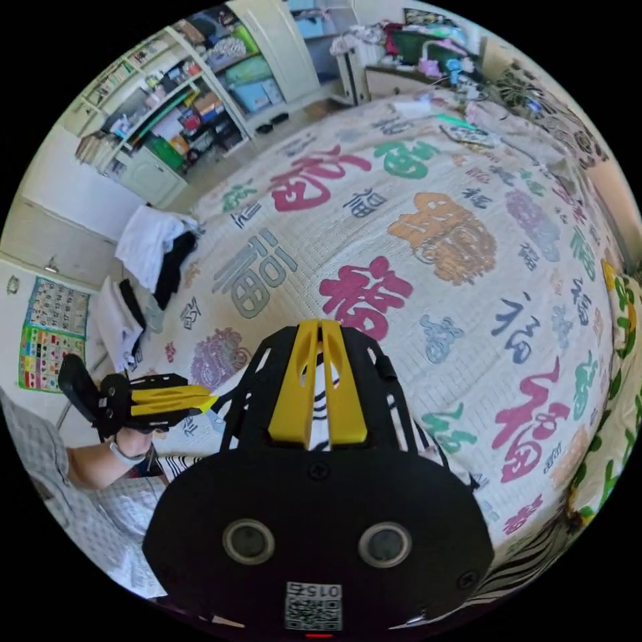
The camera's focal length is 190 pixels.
At what distance from the camera does the point at (306,268) appear? Round it. Reply in plain English.
0.30 m.
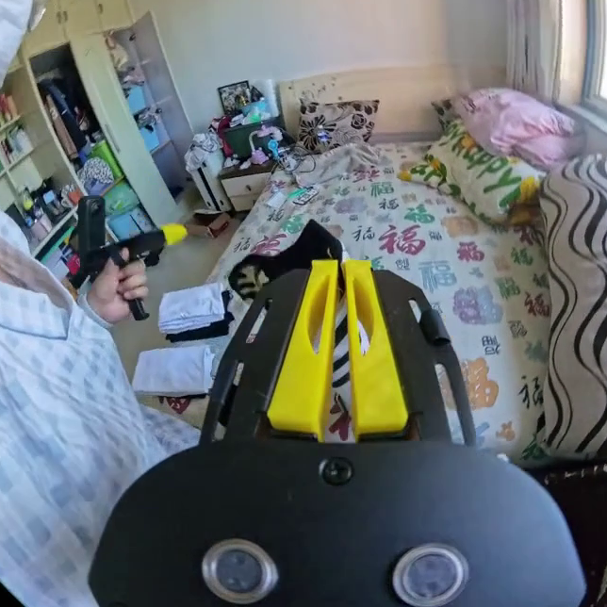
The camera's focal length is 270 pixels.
At what distance from the camera does the point at (410,190) appear? Round it. Reply in plain English.
1.33 m.
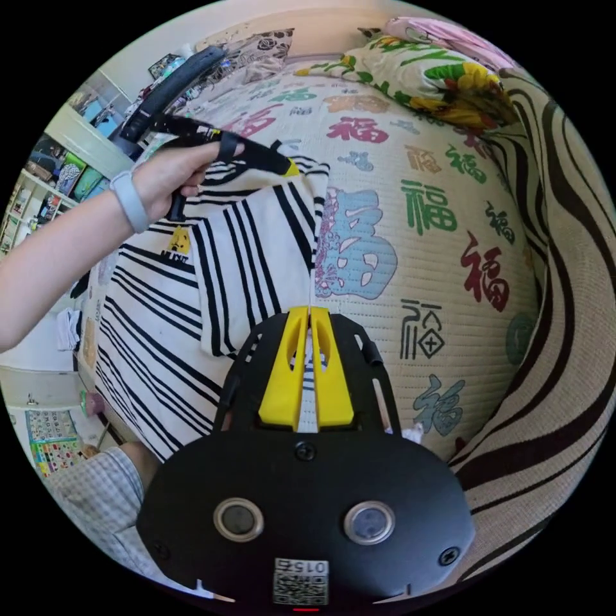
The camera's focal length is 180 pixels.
At what distance from the camera does the point at (317,290) appear? Round it. Reply in plain English.
0.20 m.
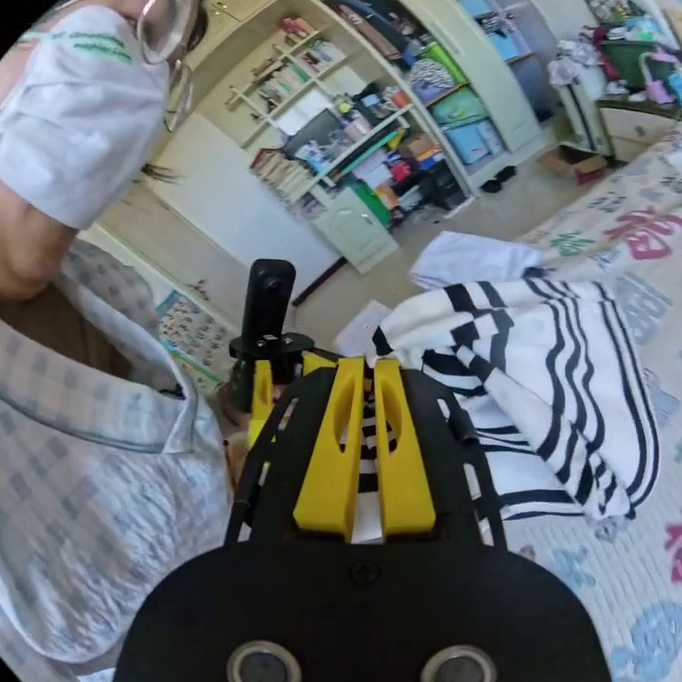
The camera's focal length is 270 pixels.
At what distance from the camera does the point at (305,444) appear? Round it. Reply in plain English.
0.08 m.
